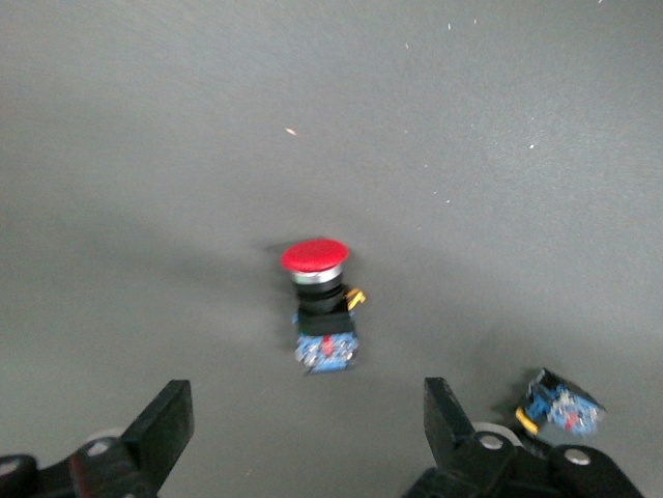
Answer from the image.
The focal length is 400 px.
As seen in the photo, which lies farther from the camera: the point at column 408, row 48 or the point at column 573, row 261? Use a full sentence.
Checking the point at column 408, row 48 against the point at column 573, row 261, the farther from the camera turns out to be the point at column 573, row 261.

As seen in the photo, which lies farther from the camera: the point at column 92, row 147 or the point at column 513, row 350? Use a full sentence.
Checking the point at column 92, row 147 against the point at column 513, row 350, the farther from the camera turns out to be the point at column 513, row 350.

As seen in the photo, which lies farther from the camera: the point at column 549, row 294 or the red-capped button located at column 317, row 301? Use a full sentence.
Checking the point at column 549, row 294 against the red-capped button located at column 317, row 301, the farther from the camera turns out to be the point at column 549, row 294.

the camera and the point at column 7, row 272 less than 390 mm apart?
Yes.

